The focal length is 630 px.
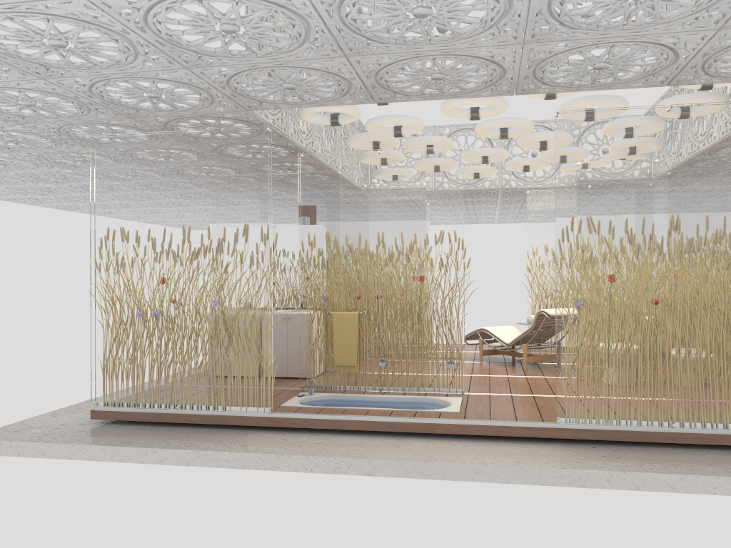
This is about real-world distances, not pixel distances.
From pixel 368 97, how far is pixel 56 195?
28.4 ft

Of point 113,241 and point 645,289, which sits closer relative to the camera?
point 645,289

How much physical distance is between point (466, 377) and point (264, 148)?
3.77m

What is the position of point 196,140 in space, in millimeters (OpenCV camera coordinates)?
(-1565, -1241, 5868)

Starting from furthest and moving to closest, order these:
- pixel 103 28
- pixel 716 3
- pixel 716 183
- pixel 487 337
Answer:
pixel 487 337 > pixel 716 183 > pixel 103 28 > pixel 716 3

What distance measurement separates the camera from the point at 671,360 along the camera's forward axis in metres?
5.09

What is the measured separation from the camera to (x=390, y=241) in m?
6.79

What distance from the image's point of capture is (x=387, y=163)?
6794 mm

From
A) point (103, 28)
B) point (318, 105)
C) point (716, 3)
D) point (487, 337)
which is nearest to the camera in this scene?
point (716, 3)

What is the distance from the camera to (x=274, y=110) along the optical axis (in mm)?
6665

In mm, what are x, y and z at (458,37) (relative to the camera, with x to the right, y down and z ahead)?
(607, -1542, 4125)

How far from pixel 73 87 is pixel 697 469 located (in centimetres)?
564

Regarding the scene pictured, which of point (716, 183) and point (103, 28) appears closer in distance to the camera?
point (103, 28)

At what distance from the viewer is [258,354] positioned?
5748 millimetres

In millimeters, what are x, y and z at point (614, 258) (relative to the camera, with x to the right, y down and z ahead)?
(2033, -125, 5173)

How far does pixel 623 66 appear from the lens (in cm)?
473

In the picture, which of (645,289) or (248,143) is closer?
(645,289)

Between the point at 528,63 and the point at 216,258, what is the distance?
3.16m

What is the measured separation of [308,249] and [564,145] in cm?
296

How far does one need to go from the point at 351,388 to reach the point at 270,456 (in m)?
1.95

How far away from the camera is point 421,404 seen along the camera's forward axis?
6.34m

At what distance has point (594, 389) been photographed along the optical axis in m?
5.20

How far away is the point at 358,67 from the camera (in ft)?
15.4
